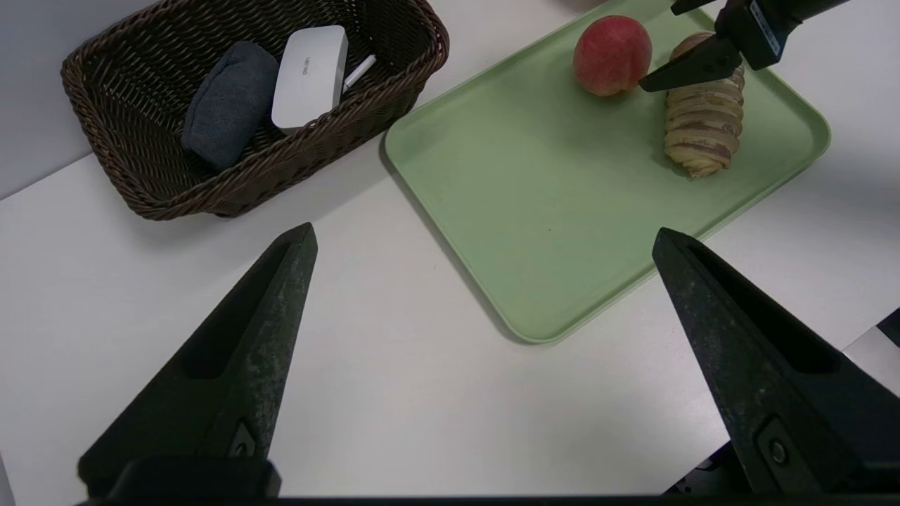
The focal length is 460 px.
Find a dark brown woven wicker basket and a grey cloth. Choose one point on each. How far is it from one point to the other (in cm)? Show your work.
Dark brown woven wicker basket: at (136, 71), depth ≈ 42.2 cm
Grey cloth: at (229, 107), depth ≈ 42.1 cm
Difference across the image ≈ 9.6 cm
Depth difference = 42.2 − 42.1 = 0.1 cm
Total distance = √(difference across the image² + depth difference²) = √(9.6² + 0.1²) = 9.6 cm
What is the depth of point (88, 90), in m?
0.387
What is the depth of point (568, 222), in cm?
43.1
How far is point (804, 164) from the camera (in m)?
0.435
